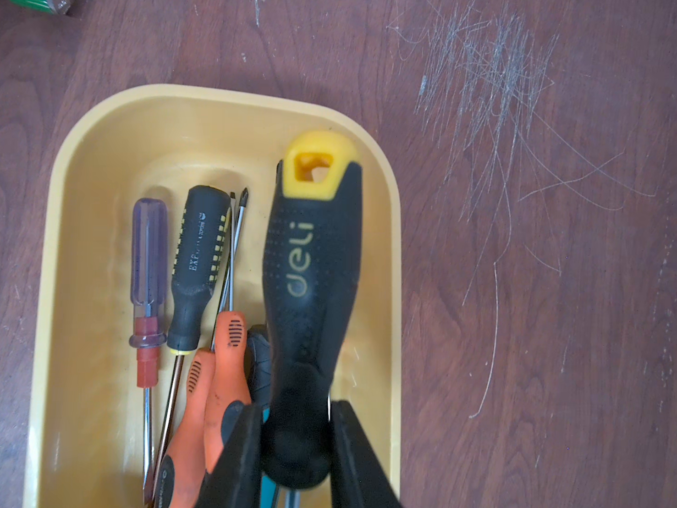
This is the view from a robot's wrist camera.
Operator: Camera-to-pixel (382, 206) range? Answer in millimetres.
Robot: 174 mm.
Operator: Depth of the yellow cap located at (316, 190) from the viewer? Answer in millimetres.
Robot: 86 mm.
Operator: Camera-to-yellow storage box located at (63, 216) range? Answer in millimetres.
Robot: 116 mm.
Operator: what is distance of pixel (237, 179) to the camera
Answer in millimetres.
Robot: 197 mm.
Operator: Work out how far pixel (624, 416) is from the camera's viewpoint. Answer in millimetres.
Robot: 320 mm.
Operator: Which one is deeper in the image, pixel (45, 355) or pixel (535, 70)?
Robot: Pixel (535, 70).
